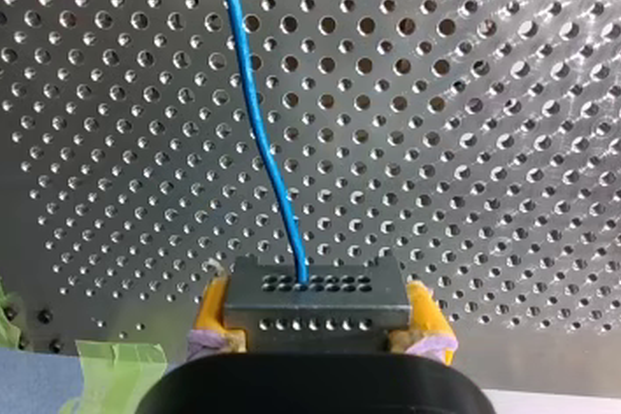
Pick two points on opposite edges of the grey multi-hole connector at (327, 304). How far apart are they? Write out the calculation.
True span ≈ 4.0 cm
Endpoints: (225, 306), (409, 303)
Span in the image = √((409 − 225)² + (306 − 303)²) = 184 px
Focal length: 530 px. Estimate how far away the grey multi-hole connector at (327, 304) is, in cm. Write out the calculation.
Depth = focal length × true span / span in the image = 530 × 4.0 / 184 = 11.5 cm
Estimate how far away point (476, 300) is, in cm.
34.9
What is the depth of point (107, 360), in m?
0.417
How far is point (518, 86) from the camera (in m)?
0.276
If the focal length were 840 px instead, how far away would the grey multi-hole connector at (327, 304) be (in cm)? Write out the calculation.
Depth = focal length × true span / span in the image = 840 × 4.0 / 184 = 18.3 cm
